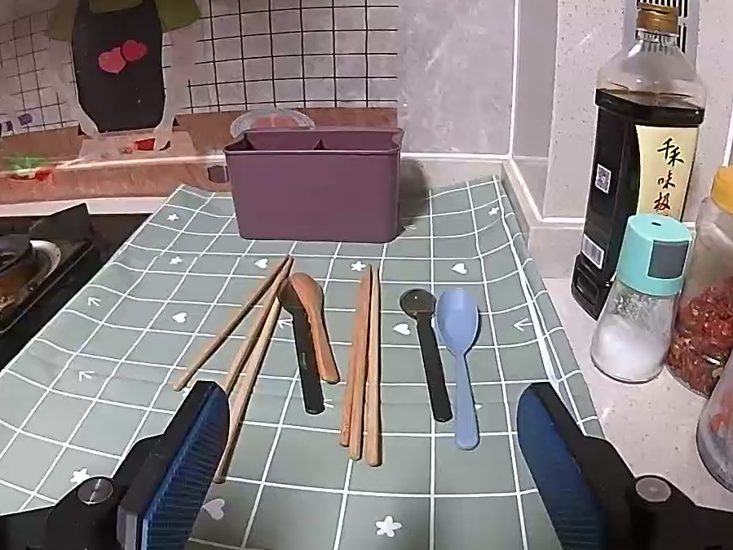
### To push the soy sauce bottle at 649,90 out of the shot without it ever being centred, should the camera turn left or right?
left

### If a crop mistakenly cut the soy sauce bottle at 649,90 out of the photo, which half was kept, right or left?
left

